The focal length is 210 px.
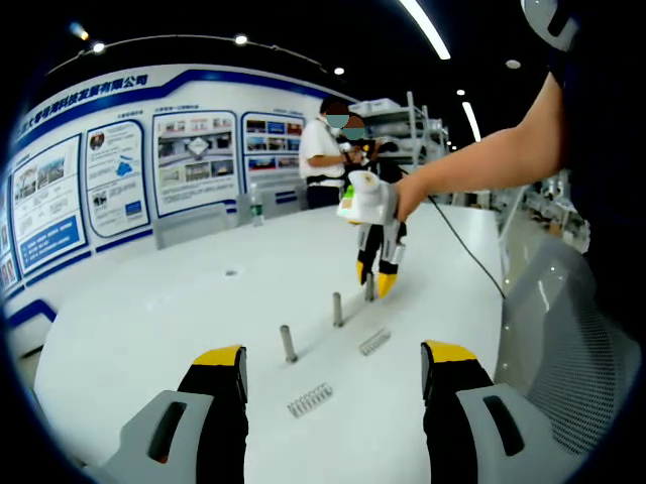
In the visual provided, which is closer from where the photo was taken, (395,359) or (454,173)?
(395,359)

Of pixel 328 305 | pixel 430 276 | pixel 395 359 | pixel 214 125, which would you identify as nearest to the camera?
pixel 395 359

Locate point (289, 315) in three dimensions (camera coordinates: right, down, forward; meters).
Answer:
(-0.069, 0.118, 0.352)

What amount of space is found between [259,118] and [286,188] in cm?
97.2

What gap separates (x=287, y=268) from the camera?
0.540 m

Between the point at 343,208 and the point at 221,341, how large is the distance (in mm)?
279

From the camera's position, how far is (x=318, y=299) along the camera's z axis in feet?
1.296

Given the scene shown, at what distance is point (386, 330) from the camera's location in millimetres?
298

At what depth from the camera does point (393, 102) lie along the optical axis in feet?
6.856

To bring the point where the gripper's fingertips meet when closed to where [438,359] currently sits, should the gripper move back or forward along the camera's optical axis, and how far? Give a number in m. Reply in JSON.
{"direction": "back", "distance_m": 0.033}

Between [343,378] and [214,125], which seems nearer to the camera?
[343,378]

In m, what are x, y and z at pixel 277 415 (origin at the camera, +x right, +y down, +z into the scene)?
(-0.055, 0.179, 0.169)

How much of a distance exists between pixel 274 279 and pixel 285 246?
9.84 inches

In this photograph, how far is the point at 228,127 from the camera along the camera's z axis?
1886 mm

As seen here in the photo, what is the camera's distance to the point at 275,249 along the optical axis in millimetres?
697

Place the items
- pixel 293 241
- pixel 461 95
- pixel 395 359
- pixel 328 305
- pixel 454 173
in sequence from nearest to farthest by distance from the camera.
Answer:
pixel 395 359 → pixel 454 173 → pixel 328 305 → pixel 293 241 → pixel 461 95

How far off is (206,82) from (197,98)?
0.778 ft

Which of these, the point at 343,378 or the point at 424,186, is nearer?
the point at 343,378

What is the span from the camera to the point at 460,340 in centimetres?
24.9

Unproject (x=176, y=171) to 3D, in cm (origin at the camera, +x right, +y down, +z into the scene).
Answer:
(-149.1, -73.1, 159.5)

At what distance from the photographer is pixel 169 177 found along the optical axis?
155.2 cm

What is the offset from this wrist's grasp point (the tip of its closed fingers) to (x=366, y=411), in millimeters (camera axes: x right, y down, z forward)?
(36, 114, 56)

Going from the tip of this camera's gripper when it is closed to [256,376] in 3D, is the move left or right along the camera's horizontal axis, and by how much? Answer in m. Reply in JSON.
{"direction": "left", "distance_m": 0.095}

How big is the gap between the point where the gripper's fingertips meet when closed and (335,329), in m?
0.207

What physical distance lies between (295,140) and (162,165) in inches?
68.33

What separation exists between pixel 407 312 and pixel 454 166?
24.7cm

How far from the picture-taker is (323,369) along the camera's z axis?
236 millimetres
